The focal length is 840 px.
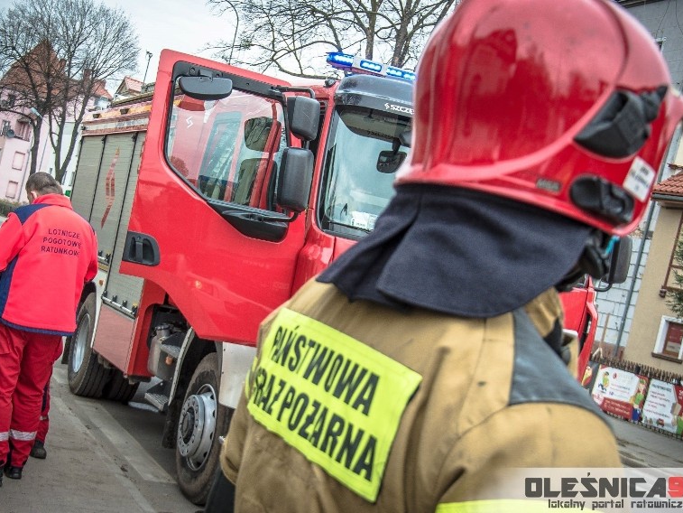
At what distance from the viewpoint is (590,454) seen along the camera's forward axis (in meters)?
1.10

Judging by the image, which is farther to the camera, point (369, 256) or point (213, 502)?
point (213, 502)

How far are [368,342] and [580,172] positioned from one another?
1.44ft

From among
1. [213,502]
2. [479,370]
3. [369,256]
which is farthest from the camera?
[213,502]

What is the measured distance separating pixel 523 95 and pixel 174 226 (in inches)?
187

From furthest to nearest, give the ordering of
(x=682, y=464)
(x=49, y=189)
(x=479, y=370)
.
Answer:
(x=682, y=464)
(x=49, y=189)
(x=479, y=370)

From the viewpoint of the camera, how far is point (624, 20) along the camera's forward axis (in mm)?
1391

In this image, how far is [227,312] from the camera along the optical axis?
578 centimetres

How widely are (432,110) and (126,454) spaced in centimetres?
592

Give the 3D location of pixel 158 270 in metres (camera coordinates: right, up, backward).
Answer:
(-1.28, -0.10, -5.89)

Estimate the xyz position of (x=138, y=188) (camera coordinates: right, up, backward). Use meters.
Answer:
(-1.44, 0.48, -5.96)

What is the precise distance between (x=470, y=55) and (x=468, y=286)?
42 cm

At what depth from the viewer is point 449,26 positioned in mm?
1486

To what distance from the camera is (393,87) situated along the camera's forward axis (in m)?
5.79

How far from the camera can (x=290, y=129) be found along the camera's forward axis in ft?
18.3

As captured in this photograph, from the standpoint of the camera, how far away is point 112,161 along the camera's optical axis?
858 cm

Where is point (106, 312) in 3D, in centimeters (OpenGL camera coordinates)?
(-222, -53, -797)

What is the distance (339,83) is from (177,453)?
9.52 ft

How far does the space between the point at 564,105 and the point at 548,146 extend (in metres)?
0.07

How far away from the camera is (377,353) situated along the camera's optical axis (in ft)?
4.43

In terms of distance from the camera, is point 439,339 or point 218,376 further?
point 218,376

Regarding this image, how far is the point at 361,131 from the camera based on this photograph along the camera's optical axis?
5.80 metres

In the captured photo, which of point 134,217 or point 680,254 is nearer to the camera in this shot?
point 134,217
